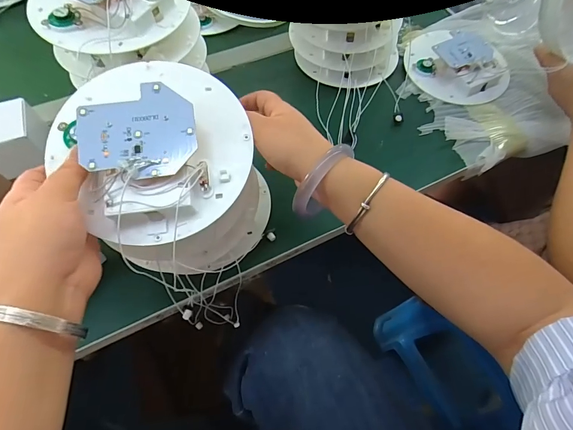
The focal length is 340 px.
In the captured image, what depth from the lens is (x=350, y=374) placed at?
0.38m

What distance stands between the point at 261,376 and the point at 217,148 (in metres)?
0.27

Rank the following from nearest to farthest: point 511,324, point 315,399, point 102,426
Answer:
point 511,324 → point 315,399 → point 102,426

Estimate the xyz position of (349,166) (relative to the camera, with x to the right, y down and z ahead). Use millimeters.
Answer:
(49, -37, 259)

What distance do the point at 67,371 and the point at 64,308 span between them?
4.0 centimetres

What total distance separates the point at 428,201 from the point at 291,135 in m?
0.12

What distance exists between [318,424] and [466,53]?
0.49 meters

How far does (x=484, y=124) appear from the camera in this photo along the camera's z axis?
0.42m

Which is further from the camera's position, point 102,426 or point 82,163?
point 102,426

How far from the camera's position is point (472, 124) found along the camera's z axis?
1.372 feet

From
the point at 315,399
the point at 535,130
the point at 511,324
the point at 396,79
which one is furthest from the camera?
the point at 396,79

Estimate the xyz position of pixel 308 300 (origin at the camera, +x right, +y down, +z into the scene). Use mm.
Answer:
(73, 280, 1119)

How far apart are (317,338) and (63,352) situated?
24.5 centimetres

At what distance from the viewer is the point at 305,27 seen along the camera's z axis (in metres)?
0.45

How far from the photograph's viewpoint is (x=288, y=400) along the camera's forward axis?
370 millimetres

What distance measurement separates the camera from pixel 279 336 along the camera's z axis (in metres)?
0.40

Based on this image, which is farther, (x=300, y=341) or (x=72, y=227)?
(x=300, y=341)

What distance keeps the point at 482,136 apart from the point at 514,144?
4.3 cm

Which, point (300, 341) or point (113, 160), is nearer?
point (113, 160)

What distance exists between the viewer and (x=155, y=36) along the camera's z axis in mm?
358

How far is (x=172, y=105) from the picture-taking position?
0.26 m

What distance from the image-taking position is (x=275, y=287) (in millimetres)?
1142

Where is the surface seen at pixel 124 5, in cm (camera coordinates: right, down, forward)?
(-15.0, -19.7, 34.1)
